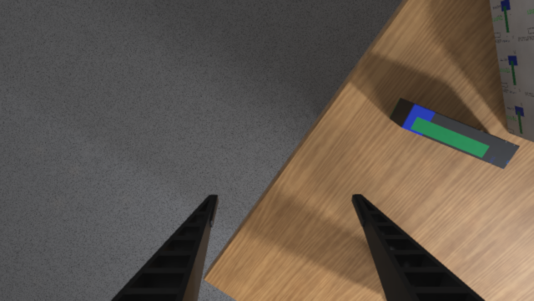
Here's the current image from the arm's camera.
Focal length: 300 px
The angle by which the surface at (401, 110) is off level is 90 degrees.
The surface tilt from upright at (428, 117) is 90 degrees.
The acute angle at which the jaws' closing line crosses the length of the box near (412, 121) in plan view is 21 degrees.
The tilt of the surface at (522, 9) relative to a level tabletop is 90 degrees.
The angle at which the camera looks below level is 71 degrees.
